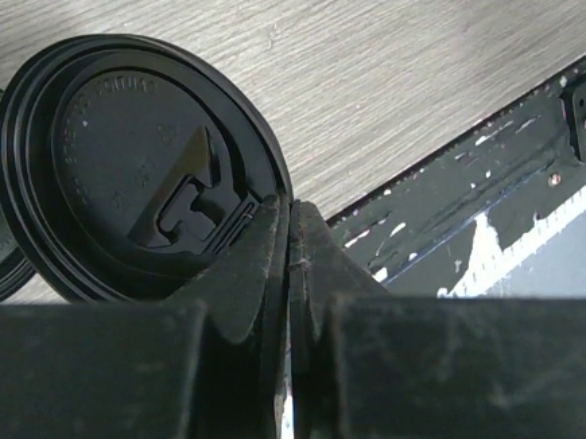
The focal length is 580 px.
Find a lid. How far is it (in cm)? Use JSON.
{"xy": [139, 163], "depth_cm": 16.0}
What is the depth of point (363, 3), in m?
0.35
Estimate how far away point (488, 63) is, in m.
0.41
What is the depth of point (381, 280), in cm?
39.6
